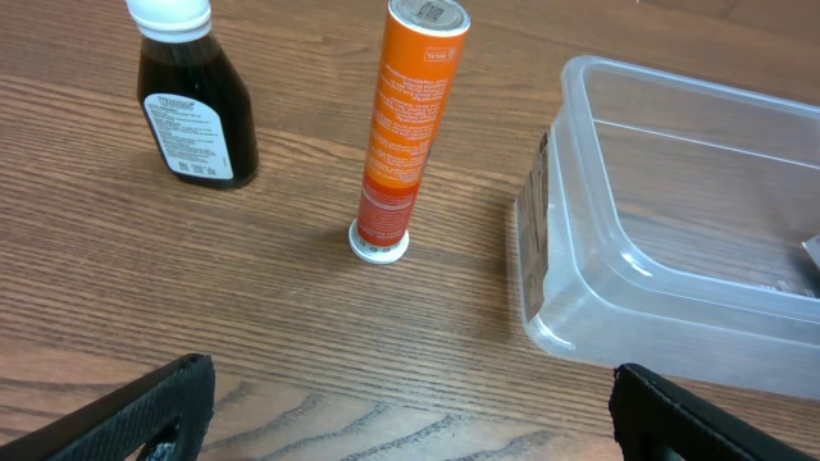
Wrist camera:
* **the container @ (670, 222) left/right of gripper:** Right
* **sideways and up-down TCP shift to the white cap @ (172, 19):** Left by 94 millimetres / up by 76 millimetres
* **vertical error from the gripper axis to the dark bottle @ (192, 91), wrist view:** Up by 47 millimetres
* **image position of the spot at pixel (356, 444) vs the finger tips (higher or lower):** Lower
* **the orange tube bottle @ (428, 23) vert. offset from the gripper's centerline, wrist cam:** Up by 74 millimetres
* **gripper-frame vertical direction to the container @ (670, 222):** Down
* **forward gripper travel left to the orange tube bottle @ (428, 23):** 74 millimetres
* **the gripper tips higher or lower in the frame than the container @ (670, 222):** Lower
